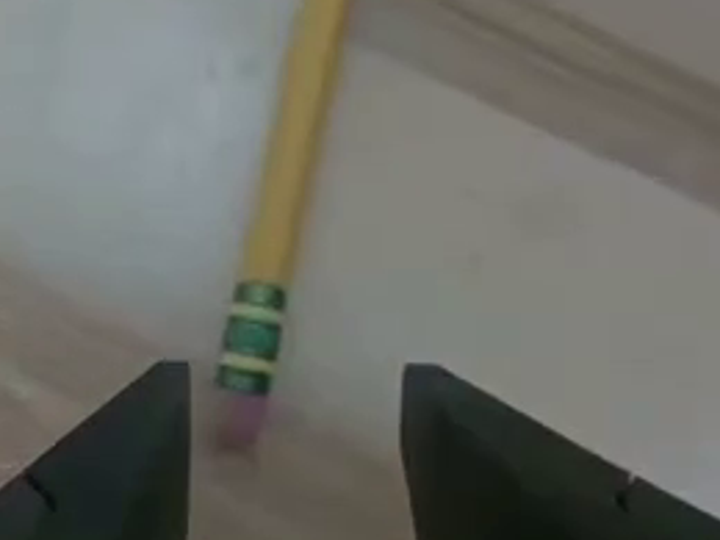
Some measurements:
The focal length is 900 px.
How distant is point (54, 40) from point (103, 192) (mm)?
25 mm
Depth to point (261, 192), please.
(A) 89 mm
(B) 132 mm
B
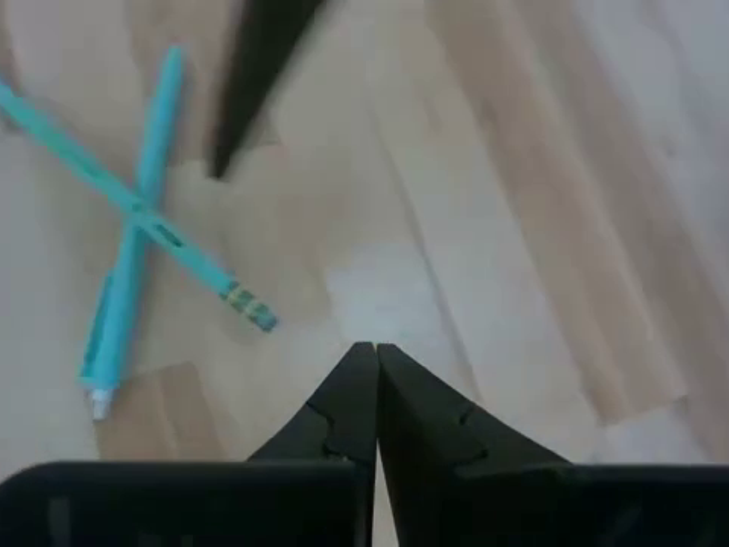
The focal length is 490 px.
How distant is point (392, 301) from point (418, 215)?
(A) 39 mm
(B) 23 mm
A
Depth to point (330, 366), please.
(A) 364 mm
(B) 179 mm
B
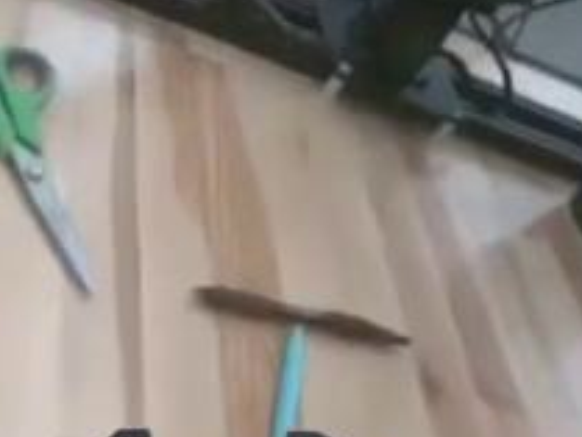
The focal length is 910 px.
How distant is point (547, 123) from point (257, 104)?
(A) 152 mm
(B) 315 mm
B
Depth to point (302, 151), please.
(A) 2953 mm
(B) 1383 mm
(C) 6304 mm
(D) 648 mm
D
